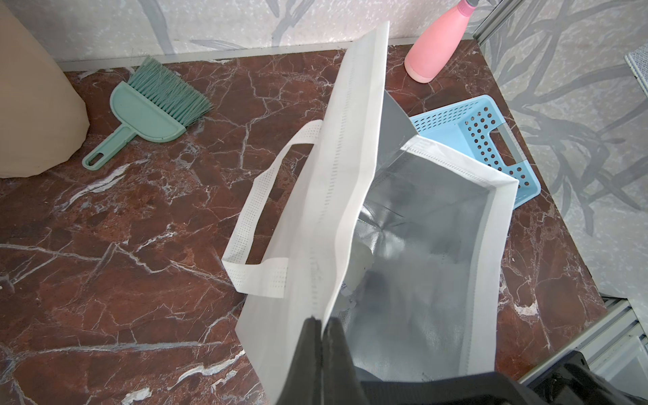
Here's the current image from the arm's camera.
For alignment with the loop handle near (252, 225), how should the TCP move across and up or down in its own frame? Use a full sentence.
Aligning the claw with the loop handle near (252, 225) in the gripper frame takes 0.116 m left and 0.114 m down.
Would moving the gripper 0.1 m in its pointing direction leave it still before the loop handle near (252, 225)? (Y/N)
Y
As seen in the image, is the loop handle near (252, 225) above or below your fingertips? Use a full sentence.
In the image, the loop handle near (252, 225) is above the fingertips.
